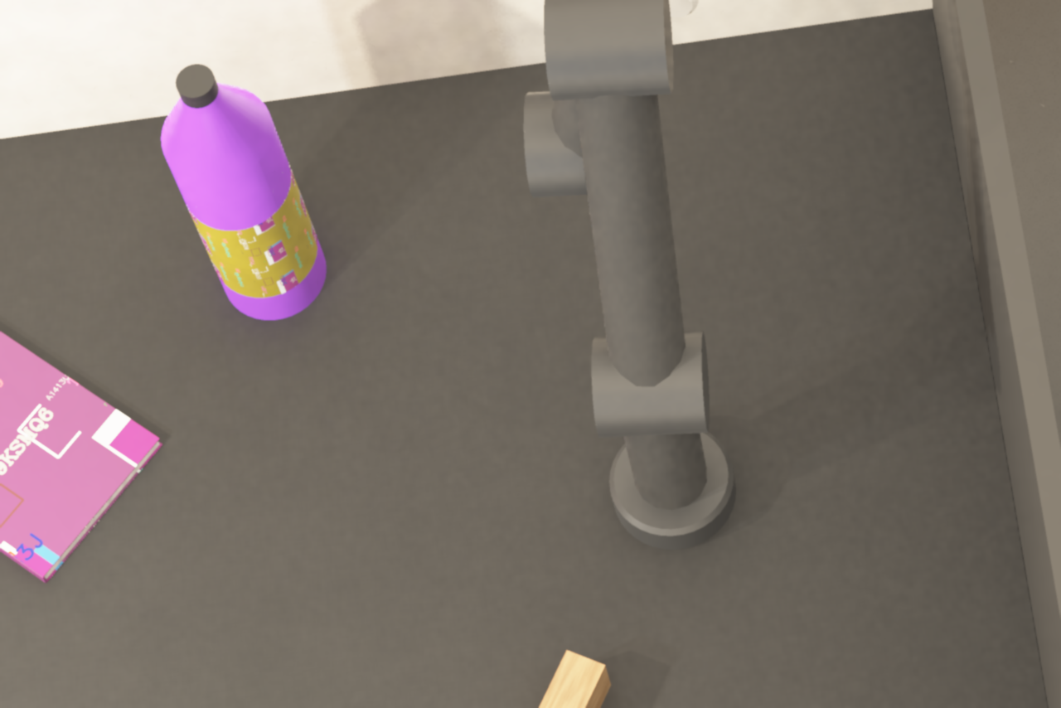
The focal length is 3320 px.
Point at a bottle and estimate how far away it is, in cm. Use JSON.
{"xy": [242, 196], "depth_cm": 259.3}
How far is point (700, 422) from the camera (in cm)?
245.0
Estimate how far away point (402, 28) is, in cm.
278.7
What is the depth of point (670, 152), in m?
2.796
